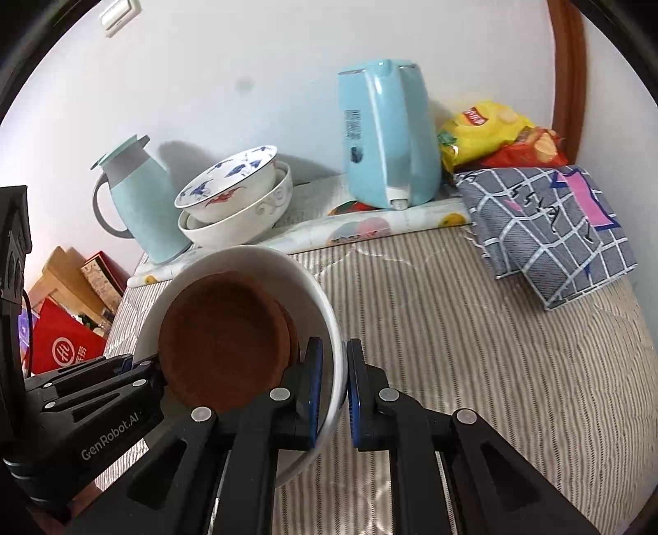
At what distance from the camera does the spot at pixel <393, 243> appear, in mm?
Somewhere near 311 millimetres.
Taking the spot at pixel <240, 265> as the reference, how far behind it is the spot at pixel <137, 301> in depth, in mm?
Around 236 millimetres deeper.
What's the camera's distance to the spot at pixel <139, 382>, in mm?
About 78 millimetres.
